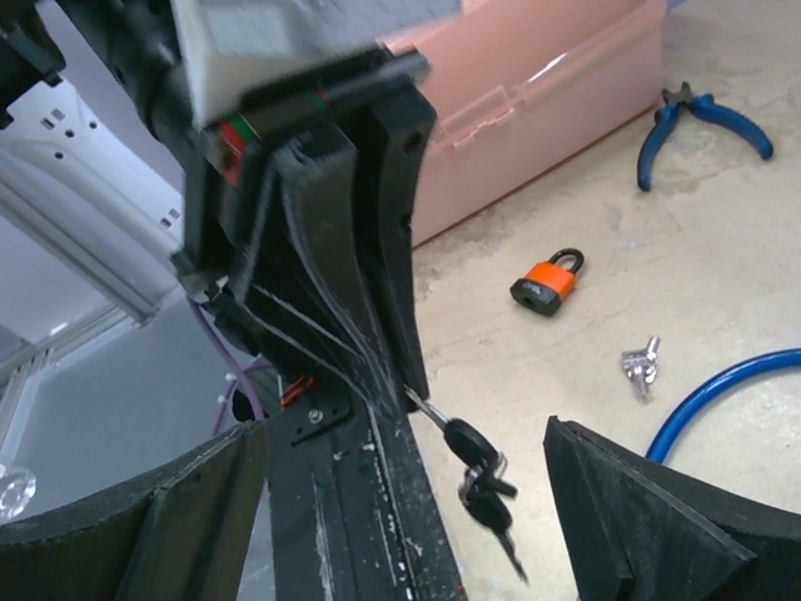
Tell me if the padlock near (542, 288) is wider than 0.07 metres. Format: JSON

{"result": false}

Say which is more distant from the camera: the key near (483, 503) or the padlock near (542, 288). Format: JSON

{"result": "padlock"}

